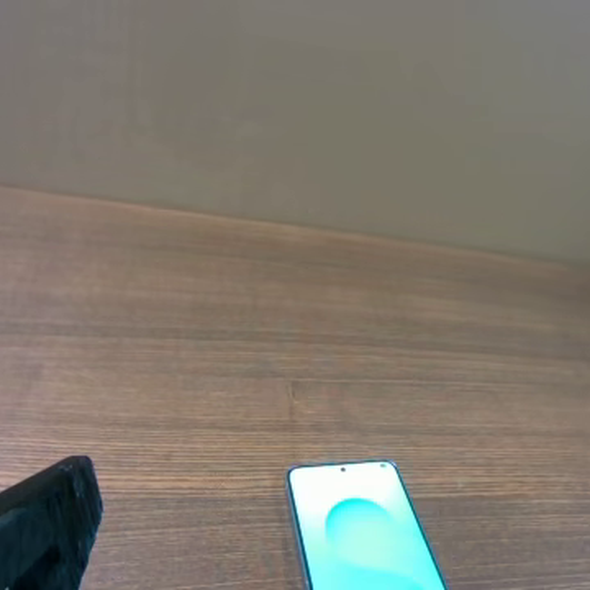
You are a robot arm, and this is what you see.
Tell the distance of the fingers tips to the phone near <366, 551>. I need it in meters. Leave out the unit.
0.204
